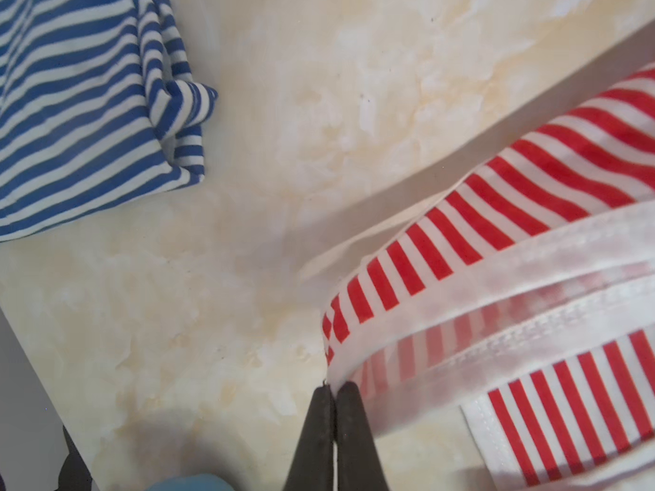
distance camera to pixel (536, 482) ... 14.0 centimeters
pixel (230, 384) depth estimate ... 18.1 centimeters
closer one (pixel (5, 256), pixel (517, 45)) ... pixel (517, 45)
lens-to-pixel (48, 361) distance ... 22.3 centimeters
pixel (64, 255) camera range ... 19.8 centimeters
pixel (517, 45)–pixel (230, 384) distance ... 19.8 centimeters
